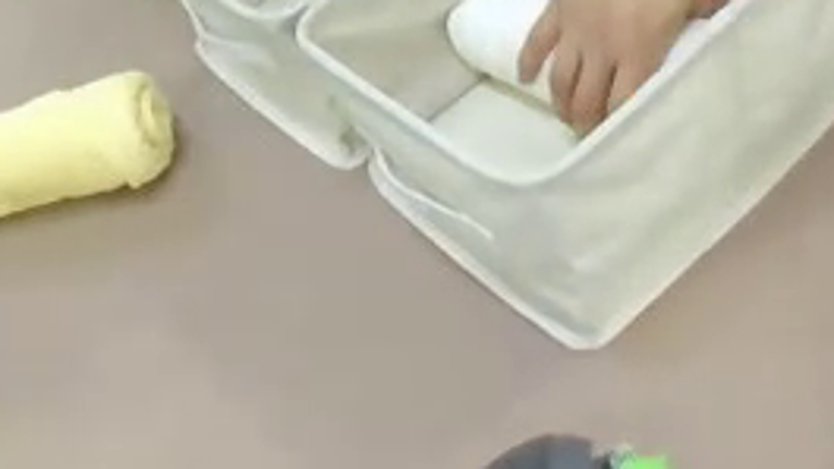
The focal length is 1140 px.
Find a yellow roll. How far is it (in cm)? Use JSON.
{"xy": [86, 140], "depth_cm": 80.7}
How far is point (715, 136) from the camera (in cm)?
57.0
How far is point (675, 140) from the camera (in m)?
0.55
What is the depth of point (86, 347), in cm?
76.6
